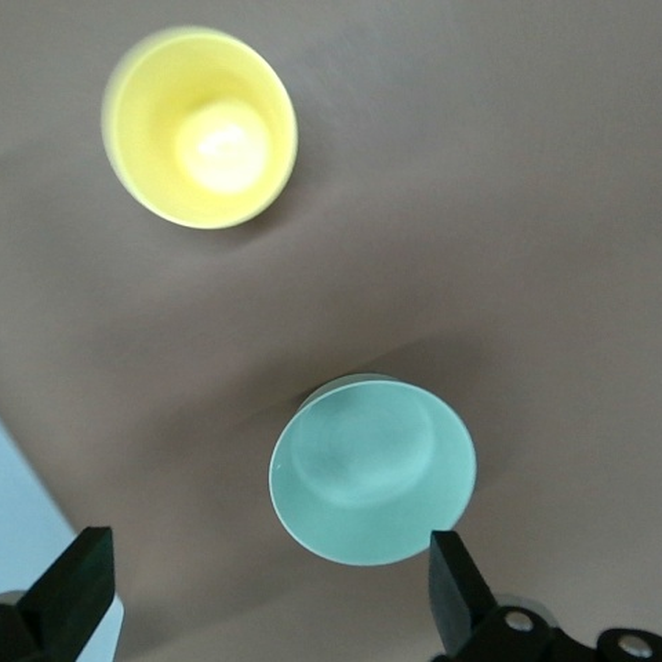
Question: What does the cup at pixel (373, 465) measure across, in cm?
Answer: About 11.5 cm

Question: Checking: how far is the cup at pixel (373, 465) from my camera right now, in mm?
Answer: About 347 mm

